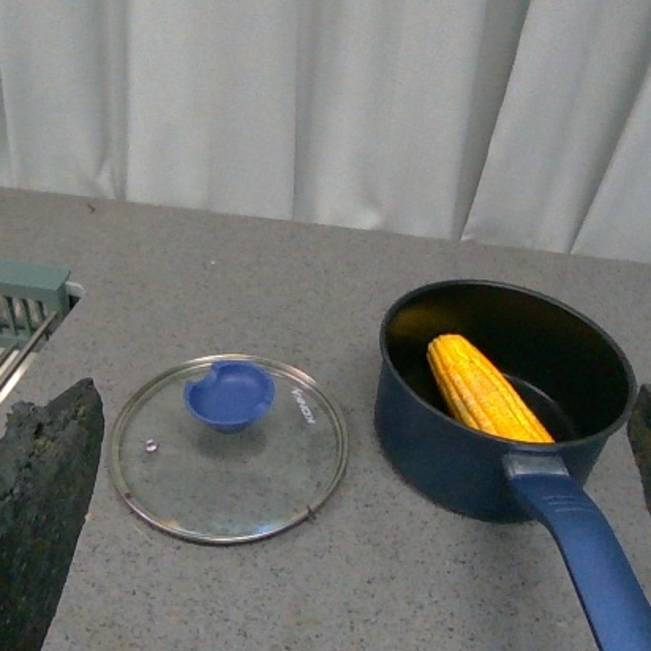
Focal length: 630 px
Say someone nudges the pot at x=564, y=365 straight away from the middle of the picture. Would it slide left or right?
right
To blur out the lid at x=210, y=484 for privacy, which half of the image should I blur, right or left?
left
Which half of the photo should I crop off to keep the corn, right or left?
left
To find the corn in the image after spotting the lid, should I look left or right?
right
For someone behind the camera facing the same way, is the pot at x=564, y=365 on their left-hand side?
no
